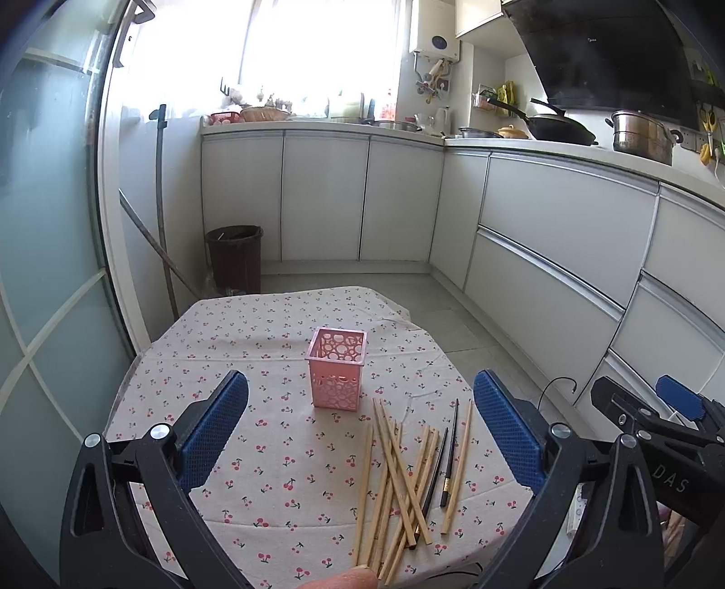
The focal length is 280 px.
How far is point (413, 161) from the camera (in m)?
1.272
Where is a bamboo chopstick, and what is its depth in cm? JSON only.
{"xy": [461, 456], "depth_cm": 32.3}
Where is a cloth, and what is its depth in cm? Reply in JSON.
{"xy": [277, 499], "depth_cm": 25.5}
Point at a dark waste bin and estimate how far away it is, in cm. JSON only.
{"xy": [235, 246], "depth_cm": 100.7}
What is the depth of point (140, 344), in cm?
46.3
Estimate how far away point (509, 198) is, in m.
0.875
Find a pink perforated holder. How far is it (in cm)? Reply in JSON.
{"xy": [335, 363], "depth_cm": 35.2}
